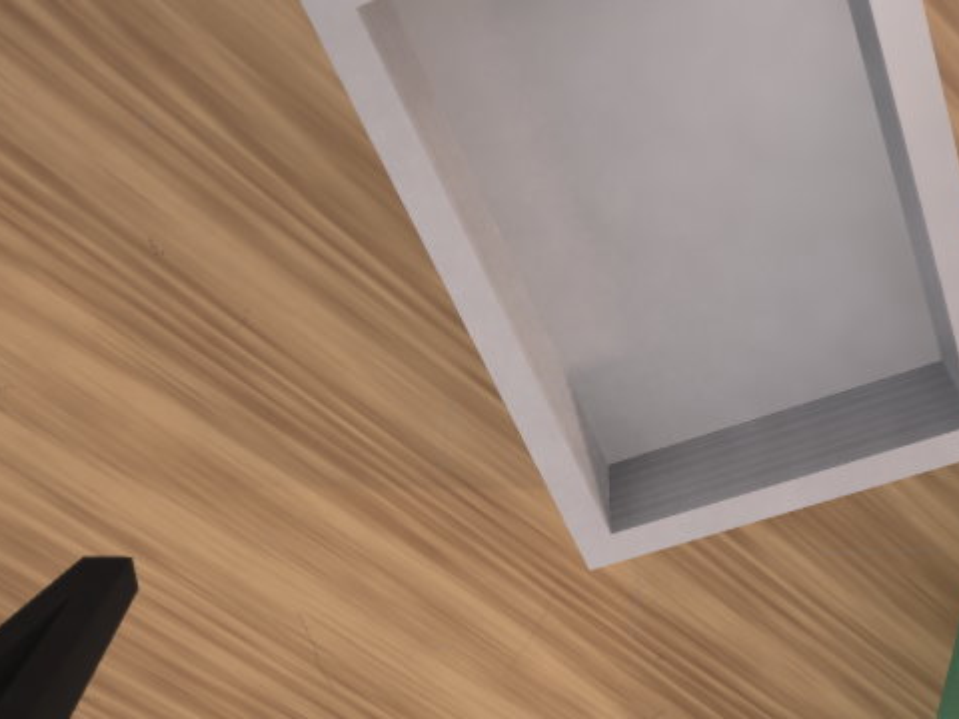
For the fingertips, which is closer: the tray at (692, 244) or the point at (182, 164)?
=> The tray at (692, 244)
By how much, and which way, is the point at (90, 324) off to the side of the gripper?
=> Left: 8.3 centimeters
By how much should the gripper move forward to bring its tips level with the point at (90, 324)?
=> 7.3 centimeters
